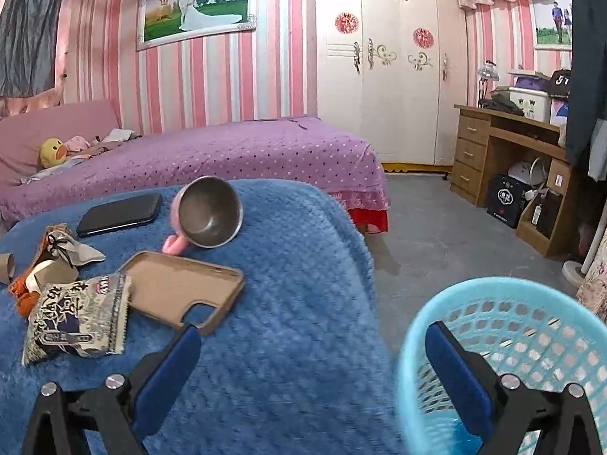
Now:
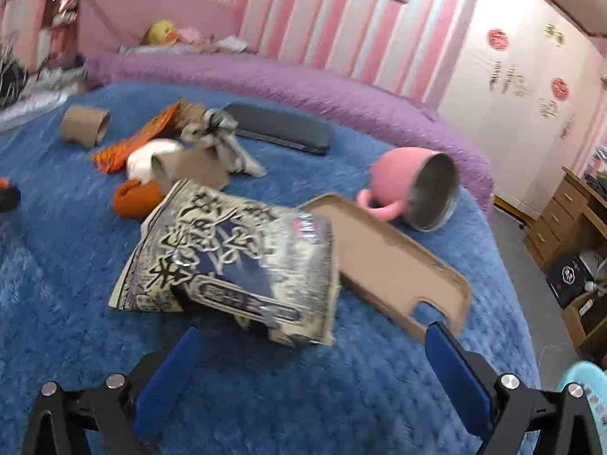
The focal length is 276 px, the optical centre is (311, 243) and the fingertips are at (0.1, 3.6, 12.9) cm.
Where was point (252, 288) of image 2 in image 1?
[69, 330]
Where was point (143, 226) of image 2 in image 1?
[29, 319]
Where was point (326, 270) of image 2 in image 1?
[111, 307]
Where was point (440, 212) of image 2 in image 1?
[235, 223]
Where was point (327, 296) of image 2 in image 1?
[115, 323]
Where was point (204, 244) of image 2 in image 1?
[50, 316]
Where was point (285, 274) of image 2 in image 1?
[87, 317]
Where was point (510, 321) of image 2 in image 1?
[303, 287]
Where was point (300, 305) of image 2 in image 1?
[92, 332]
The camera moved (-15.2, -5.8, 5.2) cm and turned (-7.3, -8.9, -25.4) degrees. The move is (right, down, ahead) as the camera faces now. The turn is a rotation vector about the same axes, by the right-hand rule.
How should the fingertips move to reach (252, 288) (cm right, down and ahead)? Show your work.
Same point in image 1: (69, 330)
Lens distortion: too large to triangulate
Depth by eye ≈ 13.3 cm
Right of the camera ≈ -3.0 cm
Down from the camera ≈ 2.2 cm
From the fingertips = (right, down, depth) - fingertips = (-3.0, 2.2, 13.3) - (0.1, 3.6, 12.9) = (-3.1, -1.4, 0.4) cm
Between the fingers? maybe
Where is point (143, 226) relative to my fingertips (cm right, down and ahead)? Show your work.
Same point in image 1: (29, 319)
Lens distortion: too large to triangulate
Depth by eye ≈ 14.1 cm
Right of the camera ≈ -9.9 cm
Down from the camera ≈ -1.0 cm
From the fingertips = (right, down, depth) - fingertips = (-9.9, -1.0, 14.1) - (0.1, 3.6, 12.9) = (-10.0, -4.6, 1.2) cm
Between the fingers? no
